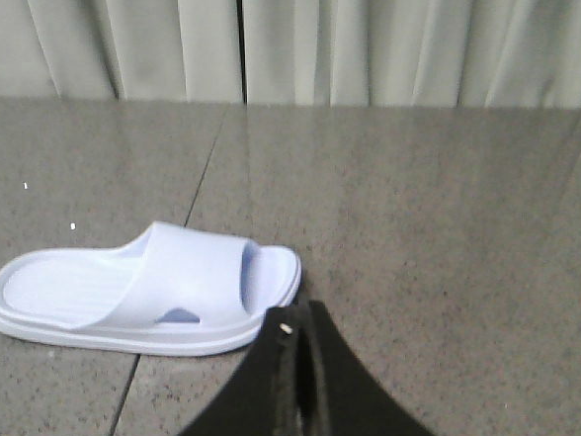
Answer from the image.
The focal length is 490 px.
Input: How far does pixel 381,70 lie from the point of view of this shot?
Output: 70.9 centimeters
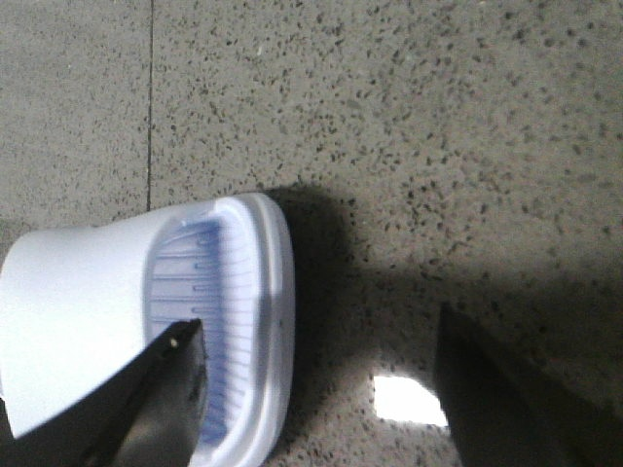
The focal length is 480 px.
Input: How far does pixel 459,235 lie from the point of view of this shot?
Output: 13.8 centimeters
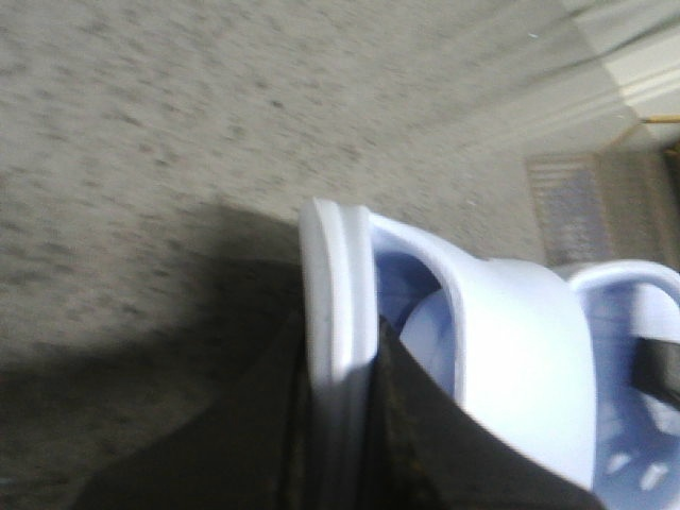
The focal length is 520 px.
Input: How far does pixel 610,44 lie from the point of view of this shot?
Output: 80.5 centimeters
